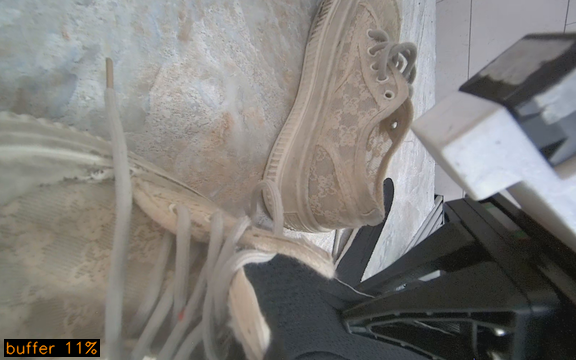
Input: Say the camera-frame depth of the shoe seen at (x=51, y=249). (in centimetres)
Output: Around 10.4 centimeters.
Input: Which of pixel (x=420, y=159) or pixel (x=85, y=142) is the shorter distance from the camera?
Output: Pixel (x=85, y=142) is nearer the lens.
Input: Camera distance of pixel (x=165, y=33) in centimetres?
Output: Around 13.8 centimeters.
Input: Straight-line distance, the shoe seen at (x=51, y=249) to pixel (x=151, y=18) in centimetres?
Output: Looks like 12.9 centimeters.
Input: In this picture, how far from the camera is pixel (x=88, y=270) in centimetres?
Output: Approximately 11.2 centimeters.
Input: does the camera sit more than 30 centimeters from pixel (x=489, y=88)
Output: Nope.
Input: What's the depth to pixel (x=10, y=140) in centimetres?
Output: I'd say 8.6 centimeters.
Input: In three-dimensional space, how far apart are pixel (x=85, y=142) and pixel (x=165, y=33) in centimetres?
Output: ~7.7 centimeters
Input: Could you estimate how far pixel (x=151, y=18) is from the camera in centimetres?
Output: Estimated at 13.2 centimeters.
